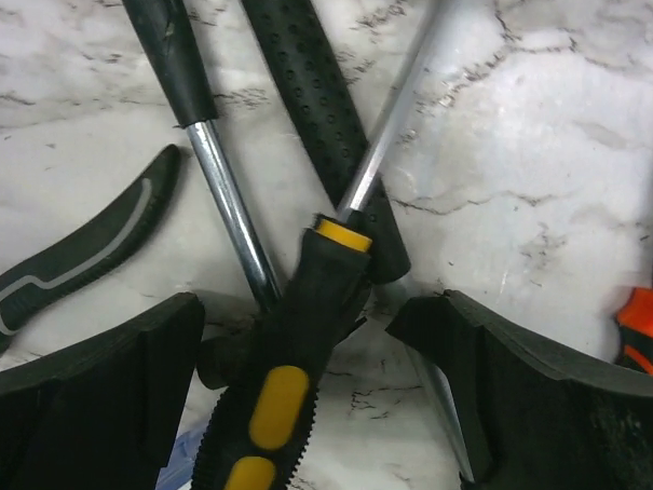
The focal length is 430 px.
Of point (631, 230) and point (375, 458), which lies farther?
point (375, 458)

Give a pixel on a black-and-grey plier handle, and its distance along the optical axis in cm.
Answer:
[75, 261], 14.2 cm

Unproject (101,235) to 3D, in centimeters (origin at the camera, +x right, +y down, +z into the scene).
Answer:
(-7.4, -0.3, 14.0)

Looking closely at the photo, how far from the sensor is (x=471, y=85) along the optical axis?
0.133 m

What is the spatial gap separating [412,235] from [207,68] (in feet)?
0.283

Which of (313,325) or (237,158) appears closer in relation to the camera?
(313,325)

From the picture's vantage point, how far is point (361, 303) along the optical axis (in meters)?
0.126

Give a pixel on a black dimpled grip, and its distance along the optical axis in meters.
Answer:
[312,105], 0.122 meters

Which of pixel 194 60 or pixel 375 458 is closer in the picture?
pixel 194 60

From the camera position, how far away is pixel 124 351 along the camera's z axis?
3.80 inches

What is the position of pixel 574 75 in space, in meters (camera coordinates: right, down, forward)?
(0.079, -0.054, 0.132)

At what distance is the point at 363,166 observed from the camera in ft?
0.421

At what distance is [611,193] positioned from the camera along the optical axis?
0.140 m

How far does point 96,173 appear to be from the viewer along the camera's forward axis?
0.143 metres

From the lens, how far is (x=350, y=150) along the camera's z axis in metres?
0.126

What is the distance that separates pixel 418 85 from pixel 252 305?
0.308 feet

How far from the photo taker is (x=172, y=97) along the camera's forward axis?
4.98 inches

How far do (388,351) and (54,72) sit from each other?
0.146 metres

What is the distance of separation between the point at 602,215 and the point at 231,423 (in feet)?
0.448

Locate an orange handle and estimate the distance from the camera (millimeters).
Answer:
[649, 323], 138 millimeters
